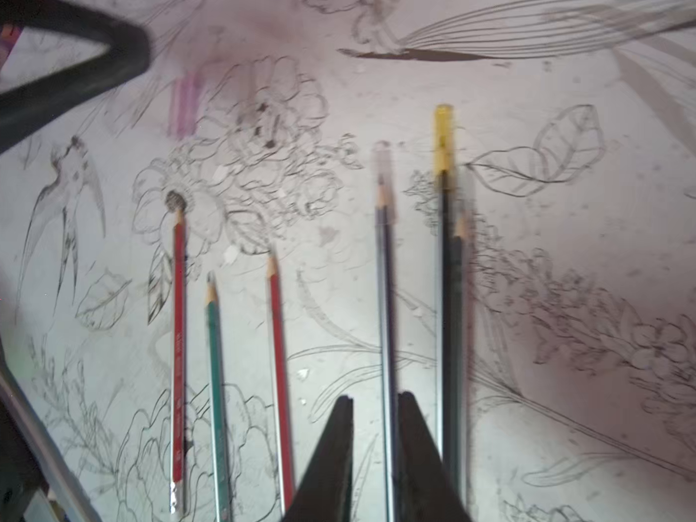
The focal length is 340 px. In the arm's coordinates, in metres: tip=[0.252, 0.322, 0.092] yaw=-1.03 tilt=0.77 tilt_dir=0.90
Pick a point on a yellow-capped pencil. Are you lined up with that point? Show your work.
Yellow-capped pencil: pixel (444, 240)
Spot straight below the gripper: (427, 372)
Error right in the image ≈ 0.012 m
Error up in the image ≈ 0.063 m
Image right, in the arm's axes = (cos(yaw), sin(yaw)) = (cos(-1.03), sin(-1.03)) = (0.515, -0.857)
Image up, in the arm's axes = (-sin(yaw), cos(yaw)) = (0.857, 0.515)
Move = error right × image right + error up × image up = 0.012 × (0.515, -0.857) + 0.063 × (0.857, 0.515) = (0.060, 0.022) m
New position = tip + move = (0.252, 0.322) + (0.060, 0.022) = (0.312, 0.344) m
Distance to move = √(0.060² + 0.022²) = 0.064 m
Lined up (within 0.02 m)? 0.064 ≥ 0.02, so no
